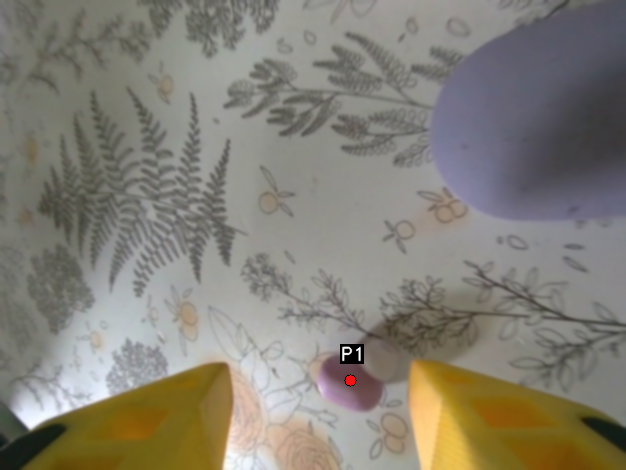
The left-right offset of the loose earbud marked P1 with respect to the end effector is 1.0cm to the right.
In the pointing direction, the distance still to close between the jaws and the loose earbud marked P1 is 1.7cm.
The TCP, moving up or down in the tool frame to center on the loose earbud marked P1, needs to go 1.8cm down.
